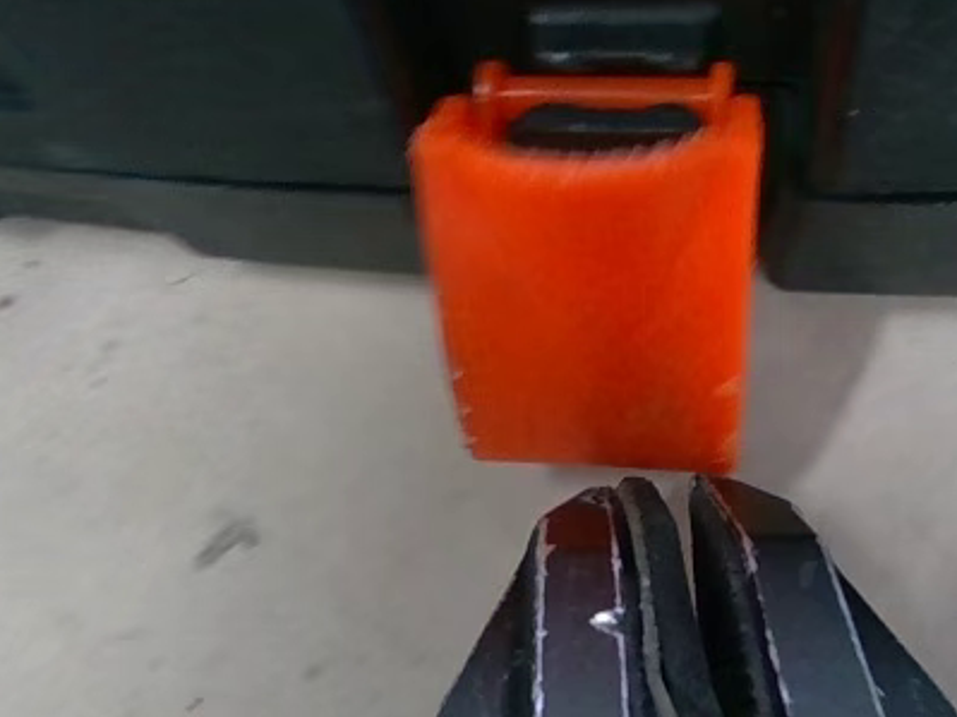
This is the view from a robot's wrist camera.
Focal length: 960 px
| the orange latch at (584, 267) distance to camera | 7.4cm. |
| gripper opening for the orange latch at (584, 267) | 2.6cm. |
